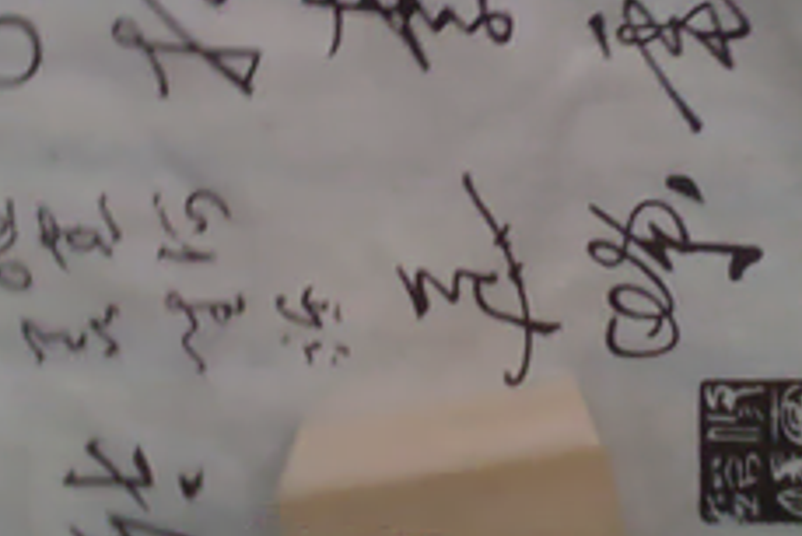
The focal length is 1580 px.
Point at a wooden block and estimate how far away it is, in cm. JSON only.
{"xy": [478, 471], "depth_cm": 28.2}
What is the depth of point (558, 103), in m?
0.34
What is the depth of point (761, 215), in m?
0.34
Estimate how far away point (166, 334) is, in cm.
33.8
